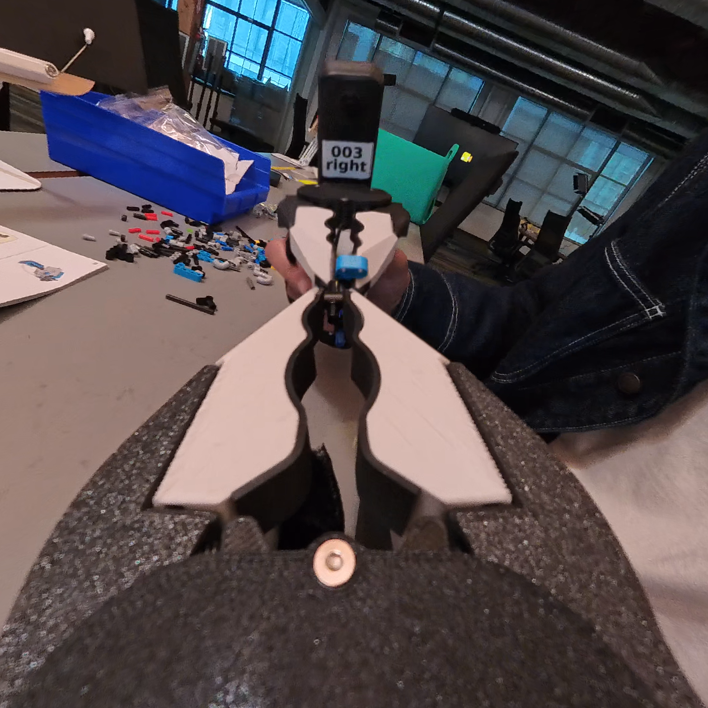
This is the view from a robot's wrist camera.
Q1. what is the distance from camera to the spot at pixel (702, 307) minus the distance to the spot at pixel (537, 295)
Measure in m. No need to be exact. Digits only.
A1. -0.15

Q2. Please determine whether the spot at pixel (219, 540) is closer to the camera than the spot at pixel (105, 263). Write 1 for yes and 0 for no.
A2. 1

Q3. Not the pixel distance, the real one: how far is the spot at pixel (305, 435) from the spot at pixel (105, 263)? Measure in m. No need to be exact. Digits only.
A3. 0.37

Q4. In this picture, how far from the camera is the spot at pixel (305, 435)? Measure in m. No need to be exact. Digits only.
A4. 0.08

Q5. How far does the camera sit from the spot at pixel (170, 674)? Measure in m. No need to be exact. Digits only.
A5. 0.04

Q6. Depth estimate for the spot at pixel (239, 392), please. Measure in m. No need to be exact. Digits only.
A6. 0.09

